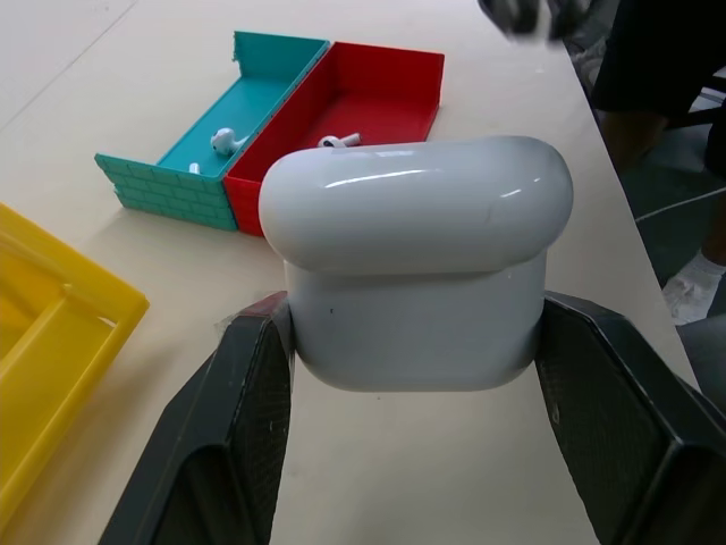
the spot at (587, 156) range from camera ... 0.283 m.
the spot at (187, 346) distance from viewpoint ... 0.202 m.
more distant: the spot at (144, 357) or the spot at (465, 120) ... The spot at (465, 120).
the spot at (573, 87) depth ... 0.335 m.
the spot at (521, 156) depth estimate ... 0.073 m.
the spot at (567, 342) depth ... 0.079 m.
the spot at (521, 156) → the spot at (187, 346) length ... 0.174 m.
